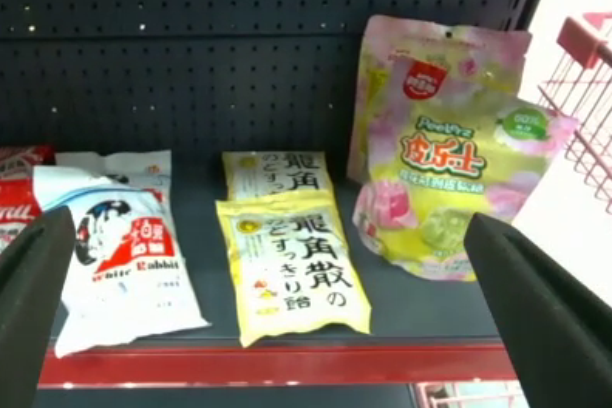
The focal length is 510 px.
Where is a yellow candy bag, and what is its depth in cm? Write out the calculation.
Pixel: (302, 265)
Endpoints: (232, 278), (349, 257)
Size in pixels = sqrt((349 - 232)**2 + (278 - 257)**2) = 119 px
Real size ~ 11.7 cm
Distance = focal length * real size / size in pixels = 510 * 11.7 / 119 = 50.1 cm
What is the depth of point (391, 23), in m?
0.49
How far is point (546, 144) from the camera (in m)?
0.40
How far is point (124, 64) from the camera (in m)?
0.55
